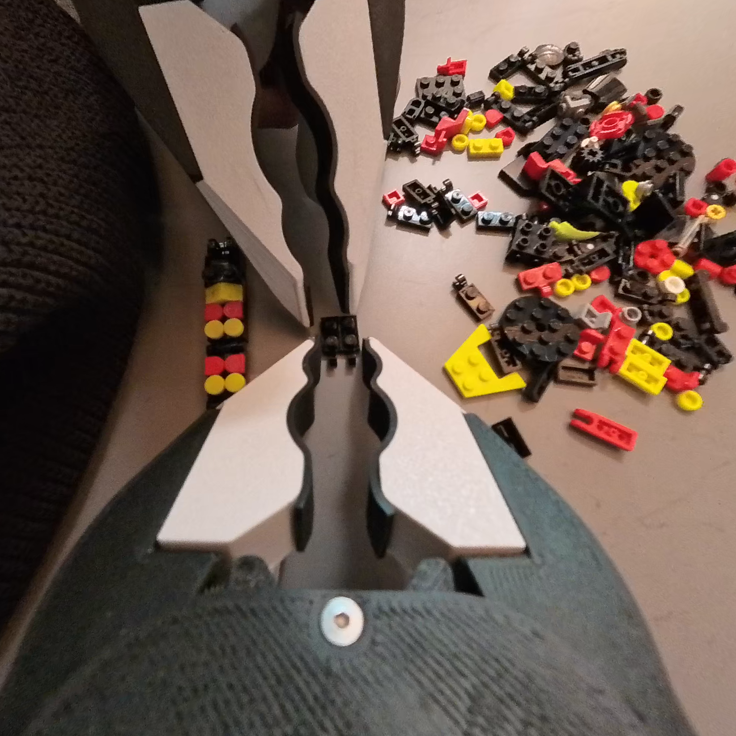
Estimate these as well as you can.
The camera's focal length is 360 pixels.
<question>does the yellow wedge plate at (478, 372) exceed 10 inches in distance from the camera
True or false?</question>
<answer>False.</answer>
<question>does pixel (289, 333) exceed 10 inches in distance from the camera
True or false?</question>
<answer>False.</answer>
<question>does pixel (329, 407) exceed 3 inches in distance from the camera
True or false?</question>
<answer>True.</answer>
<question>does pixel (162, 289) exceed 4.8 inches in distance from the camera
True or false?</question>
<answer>True.</answer>
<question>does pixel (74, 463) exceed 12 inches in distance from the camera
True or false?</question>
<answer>False.</answer>
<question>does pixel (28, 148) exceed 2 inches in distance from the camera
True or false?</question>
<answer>True.</answer>
